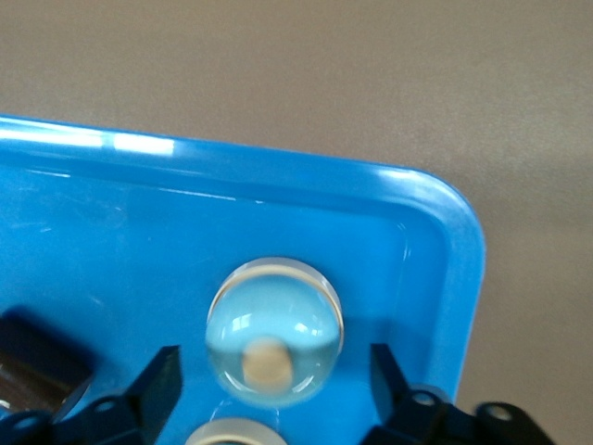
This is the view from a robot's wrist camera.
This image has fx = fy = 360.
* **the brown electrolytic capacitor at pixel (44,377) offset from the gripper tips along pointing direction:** 8 millimeters
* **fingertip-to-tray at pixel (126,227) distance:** 96 millimeters
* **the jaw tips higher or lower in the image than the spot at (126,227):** lower
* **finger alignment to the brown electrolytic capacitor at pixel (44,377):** 113 millimeters to the left, 16 millimeters down
